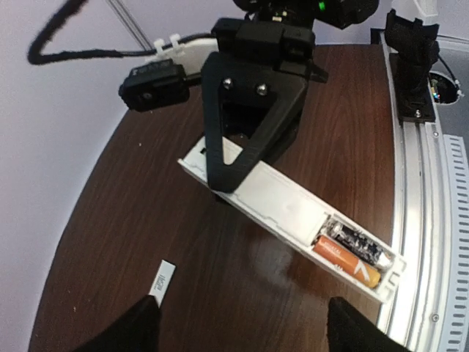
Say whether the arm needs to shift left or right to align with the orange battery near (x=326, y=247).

right

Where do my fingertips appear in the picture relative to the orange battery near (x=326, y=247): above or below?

below

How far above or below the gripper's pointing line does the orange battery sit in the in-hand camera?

0.2 inches up

